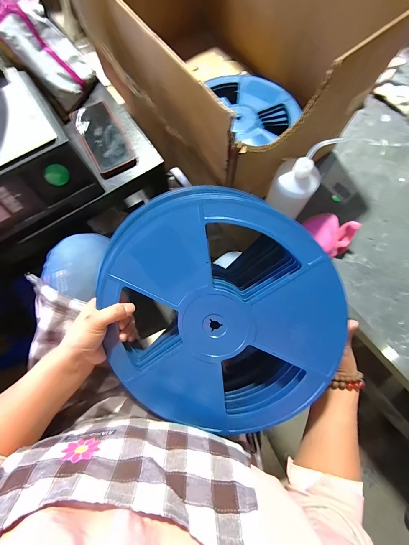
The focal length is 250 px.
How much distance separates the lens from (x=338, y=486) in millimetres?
350

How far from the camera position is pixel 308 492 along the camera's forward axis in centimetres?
35.2

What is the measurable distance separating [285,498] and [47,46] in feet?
2.472

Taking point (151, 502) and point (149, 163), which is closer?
point (151, 502)

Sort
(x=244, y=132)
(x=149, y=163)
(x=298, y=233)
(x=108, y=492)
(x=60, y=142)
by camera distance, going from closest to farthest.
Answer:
1. (x=108, y=492)
2. (x=298, y=233)
3. (x=60, y=142)
4. (x=149, y=163)
5. (x=244, y=132)

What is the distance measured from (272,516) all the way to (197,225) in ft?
0.978

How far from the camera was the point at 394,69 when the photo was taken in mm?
805

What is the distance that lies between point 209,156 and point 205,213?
23.6 cm

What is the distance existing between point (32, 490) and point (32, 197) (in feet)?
1.295

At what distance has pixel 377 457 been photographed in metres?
1.007

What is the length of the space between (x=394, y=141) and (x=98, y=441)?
1.030 m

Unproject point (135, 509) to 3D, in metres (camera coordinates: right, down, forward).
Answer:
(-0.055, 0.187, 0.200)

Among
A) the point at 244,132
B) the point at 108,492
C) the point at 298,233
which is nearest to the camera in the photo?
the point at 108,492

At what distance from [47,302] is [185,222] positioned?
25.1 centimetres

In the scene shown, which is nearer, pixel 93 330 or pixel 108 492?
pixel 108 492

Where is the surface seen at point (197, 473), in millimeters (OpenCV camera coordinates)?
(-7, 203, 255)

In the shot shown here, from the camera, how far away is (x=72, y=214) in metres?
0.457

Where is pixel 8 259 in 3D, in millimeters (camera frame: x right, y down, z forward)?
(-352, -24, 453)

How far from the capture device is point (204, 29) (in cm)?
83.6

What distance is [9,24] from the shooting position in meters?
0.402

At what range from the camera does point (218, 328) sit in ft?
1.104

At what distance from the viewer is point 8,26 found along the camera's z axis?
1.314 feet
